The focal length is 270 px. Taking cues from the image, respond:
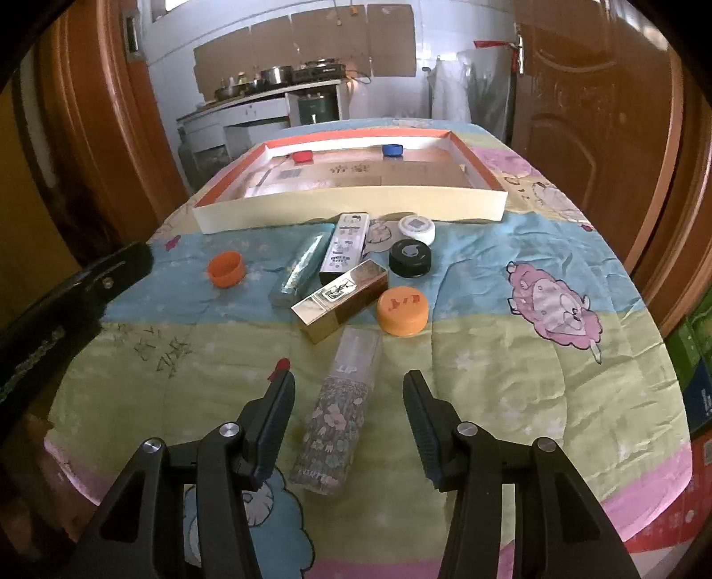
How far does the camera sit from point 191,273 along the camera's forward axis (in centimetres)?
21.1

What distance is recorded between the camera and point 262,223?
0.796 ft

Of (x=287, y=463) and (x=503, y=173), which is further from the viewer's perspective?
(x=503, y=173)

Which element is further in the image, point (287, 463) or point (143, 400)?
point (143, 400)

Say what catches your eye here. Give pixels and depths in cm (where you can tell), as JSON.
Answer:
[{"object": "orange lid", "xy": [403, 311], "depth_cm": 14.8}, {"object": "gold box", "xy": [341, 301], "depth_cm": 15.2}, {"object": "clear floral lip tube", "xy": [341, 414]}, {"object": "red cap", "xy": [303, 156], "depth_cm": 35.1}, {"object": "quilted counter", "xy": [512, 356], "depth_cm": 13.3}, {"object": "blue cap", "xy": [393, 150], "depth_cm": 32.9}]

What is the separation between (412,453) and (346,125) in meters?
0.652

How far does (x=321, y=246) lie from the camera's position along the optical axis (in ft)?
0.672

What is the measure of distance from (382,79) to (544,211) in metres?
2.020

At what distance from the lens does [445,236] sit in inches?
8.00

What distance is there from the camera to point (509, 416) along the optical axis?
0.112 meters

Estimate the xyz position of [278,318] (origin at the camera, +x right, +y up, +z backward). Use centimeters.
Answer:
(-4.6, -0.8, -17.0)

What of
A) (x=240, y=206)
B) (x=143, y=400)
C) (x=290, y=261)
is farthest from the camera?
(x=240, y=206)

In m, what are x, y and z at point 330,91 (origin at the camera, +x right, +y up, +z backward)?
(-0.131, 1.375, -1.373)

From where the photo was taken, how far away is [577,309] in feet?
0.486

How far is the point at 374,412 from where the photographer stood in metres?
0.124

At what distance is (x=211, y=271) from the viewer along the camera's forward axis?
193 millimetres

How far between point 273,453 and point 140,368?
0.464 ft

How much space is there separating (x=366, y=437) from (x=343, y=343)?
46 mm
